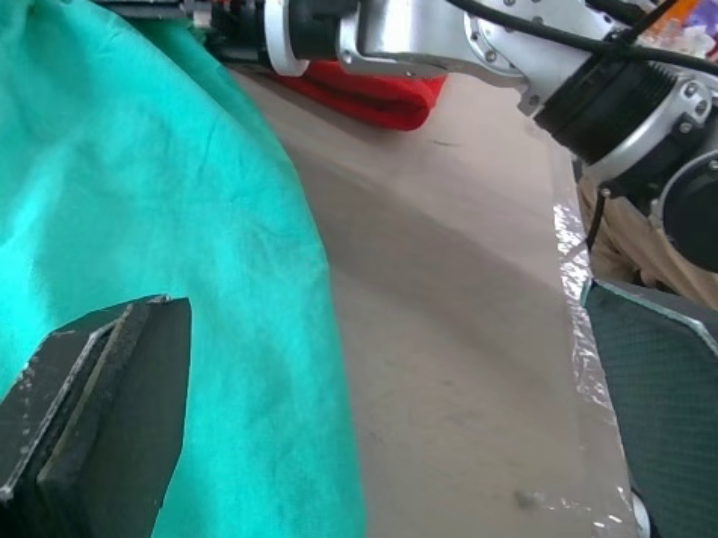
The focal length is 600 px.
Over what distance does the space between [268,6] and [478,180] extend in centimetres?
19.1

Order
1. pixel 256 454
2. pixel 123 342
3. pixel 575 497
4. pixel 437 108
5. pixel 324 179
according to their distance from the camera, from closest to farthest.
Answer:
pixel 123 342 < pixel 256 454 < pixel 575 497 < pixel 324 179 < pixel 437 108

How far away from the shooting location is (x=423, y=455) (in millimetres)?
216

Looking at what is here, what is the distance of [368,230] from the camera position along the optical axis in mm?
311

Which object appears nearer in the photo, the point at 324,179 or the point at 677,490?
the point at 677,490

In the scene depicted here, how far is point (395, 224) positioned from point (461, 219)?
0.176ft

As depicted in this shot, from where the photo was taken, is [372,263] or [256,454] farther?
[372,263]

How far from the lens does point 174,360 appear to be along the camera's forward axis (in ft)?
0.295

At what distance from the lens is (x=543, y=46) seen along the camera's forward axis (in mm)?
257

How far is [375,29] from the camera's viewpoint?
0.275 m

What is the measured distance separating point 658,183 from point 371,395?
0.163 m

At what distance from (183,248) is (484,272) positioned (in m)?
0.173

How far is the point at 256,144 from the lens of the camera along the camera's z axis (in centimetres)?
25.7

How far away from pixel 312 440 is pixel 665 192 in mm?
191

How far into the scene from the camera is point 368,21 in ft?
0.902

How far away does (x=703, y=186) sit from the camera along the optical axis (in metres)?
0.256

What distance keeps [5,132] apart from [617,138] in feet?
0.835

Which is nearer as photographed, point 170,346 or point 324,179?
point 170,346

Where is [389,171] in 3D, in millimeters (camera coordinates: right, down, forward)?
(18, -59, 366)

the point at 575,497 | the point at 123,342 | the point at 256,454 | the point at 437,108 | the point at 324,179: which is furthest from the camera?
the point at 437,108

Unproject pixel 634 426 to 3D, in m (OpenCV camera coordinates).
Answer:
(0.040, 0.023, 0.088)

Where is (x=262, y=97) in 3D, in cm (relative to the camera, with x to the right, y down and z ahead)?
(-6.0, -10.6, 36.7)

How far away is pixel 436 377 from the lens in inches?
9.91
